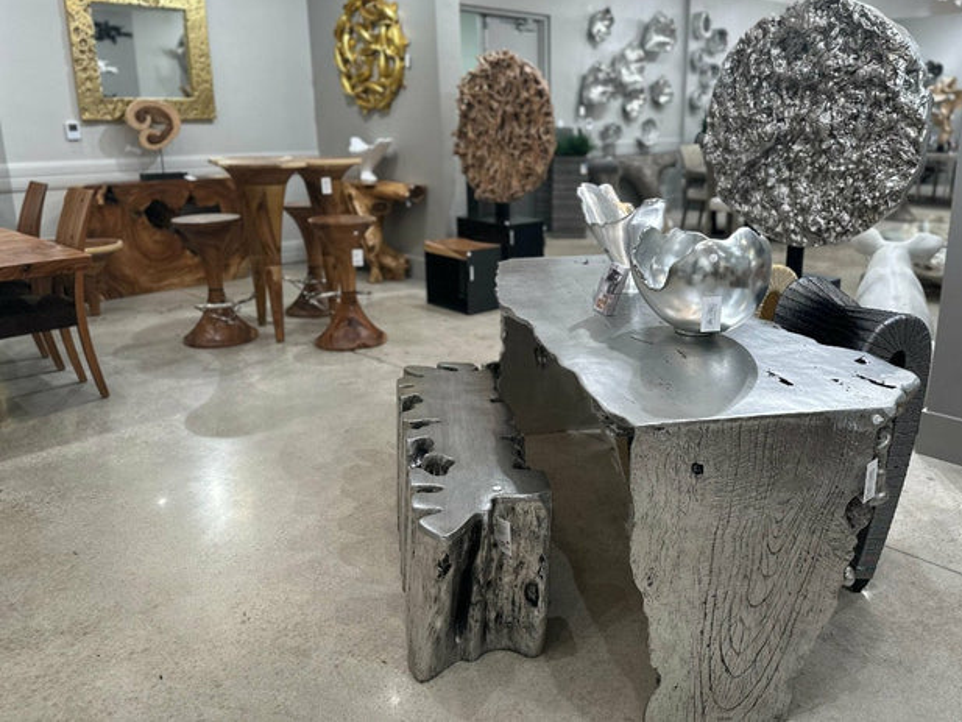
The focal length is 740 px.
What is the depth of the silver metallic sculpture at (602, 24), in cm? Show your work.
Opposite edges: (606, 6), (593, 47)
True size ≈ 45.4 cm
Size in pixels = sqrt((606 - 593)^2 + (47 - 6)^2) = 43 px
Depth = focal length * true size / size in pixels = 740 * 45.4 / 43 = 781.3 cm
